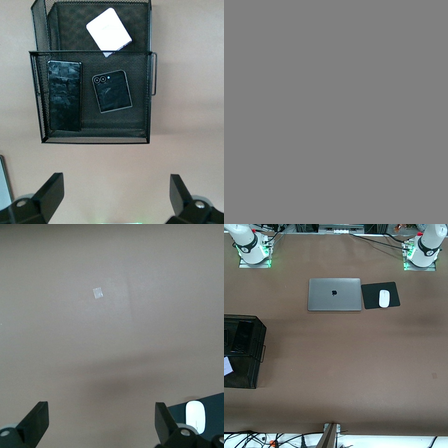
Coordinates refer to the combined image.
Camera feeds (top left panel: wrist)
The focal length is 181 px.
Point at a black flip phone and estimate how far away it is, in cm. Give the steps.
Pixel: (112, 91)
Edges: (108, 73), (116, 109)
Size in pixels = √((116 - 108)² + (109 - 73)²) = 37 px
Real size ≈ 7.9 cm
Distance = focal length × real size / size in pixels = 181 × 7.9 / 37 = 38.6 cm
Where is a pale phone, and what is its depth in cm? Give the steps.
Pixel: (109, 28)
Edges: (95, 41), (122, 23)
Size in pixels = √((122 - 95)² + (41 - 23)²) = 32 px
Real size ≈ 8.6 cm
Distance = focal length × real size / size in pixels = 181 × 8.6 / 32 = 48.6 cm
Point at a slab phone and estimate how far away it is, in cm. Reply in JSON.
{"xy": [64, 96], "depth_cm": 39.5}
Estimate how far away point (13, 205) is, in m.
0.103
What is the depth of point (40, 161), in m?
0.588
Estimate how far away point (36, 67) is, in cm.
38.2
